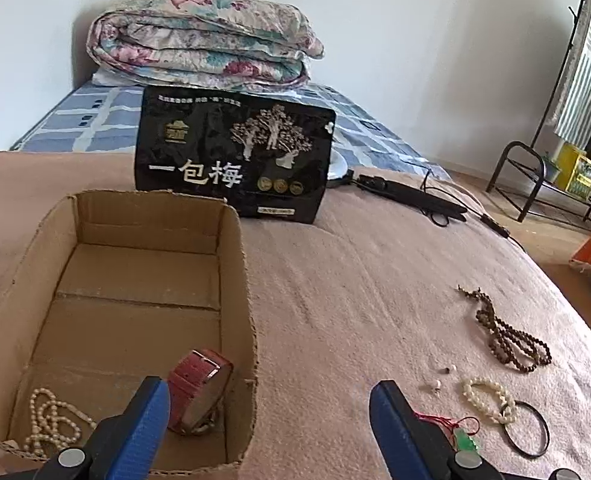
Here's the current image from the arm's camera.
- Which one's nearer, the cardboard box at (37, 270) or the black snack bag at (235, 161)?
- The cardboard box
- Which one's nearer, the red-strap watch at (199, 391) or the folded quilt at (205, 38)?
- The red-strap watch
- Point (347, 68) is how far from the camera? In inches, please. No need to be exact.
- 65in
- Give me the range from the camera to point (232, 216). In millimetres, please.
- 344mm
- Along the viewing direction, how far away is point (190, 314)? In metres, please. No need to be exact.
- 0.30m
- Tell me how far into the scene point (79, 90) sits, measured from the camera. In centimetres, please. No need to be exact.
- 92cm
